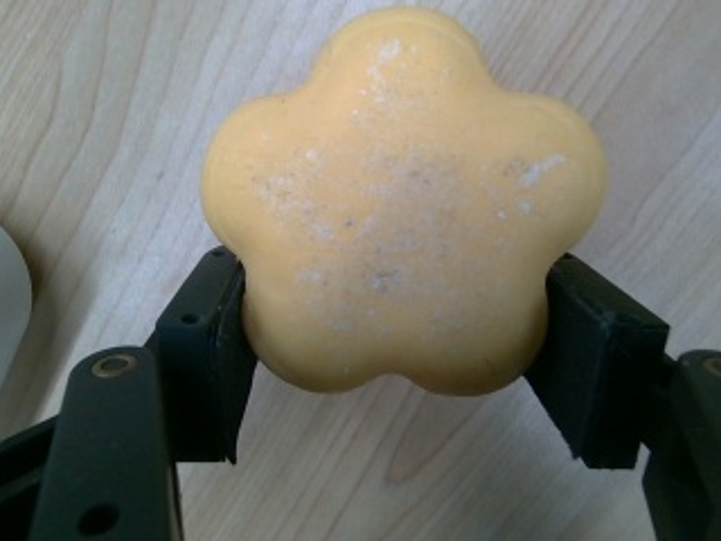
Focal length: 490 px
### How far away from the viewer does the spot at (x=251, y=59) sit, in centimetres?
11.6 centimeters

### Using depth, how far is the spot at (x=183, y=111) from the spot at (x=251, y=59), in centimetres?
2.1 centimeters

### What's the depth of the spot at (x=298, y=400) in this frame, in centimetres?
13.1 centimeters

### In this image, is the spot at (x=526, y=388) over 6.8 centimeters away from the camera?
yes

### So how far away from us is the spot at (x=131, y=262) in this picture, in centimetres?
12.7 centimeters

